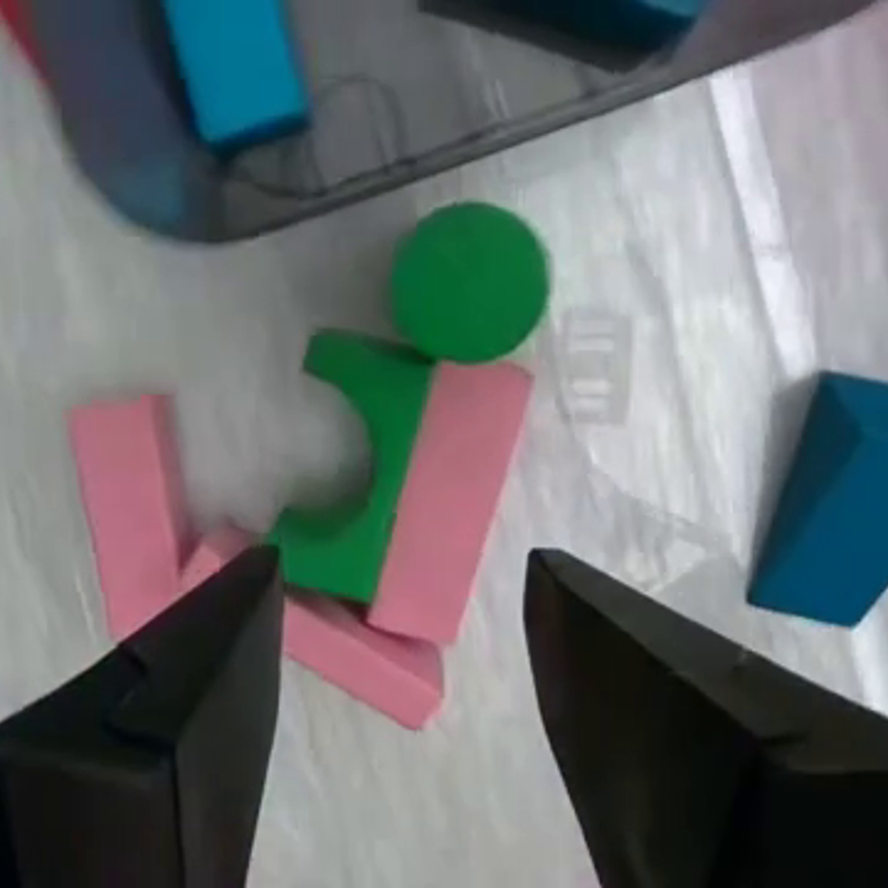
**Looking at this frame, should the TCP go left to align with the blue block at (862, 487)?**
no

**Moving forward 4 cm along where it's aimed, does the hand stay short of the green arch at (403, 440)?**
yes

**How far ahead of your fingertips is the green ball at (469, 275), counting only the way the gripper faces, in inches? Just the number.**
2.0

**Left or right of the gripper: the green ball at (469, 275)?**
right

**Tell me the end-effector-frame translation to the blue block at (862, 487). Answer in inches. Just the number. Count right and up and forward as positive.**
(4.5, -0.8, 3.1)

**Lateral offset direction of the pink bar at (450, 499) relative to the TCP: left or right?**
right

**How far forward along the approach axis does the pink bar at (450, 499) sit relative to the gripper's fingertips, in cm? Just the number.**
8.9

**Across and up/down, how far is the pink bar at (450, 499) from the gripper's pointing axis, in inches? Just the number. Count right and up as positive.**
(0.7, -1.1)

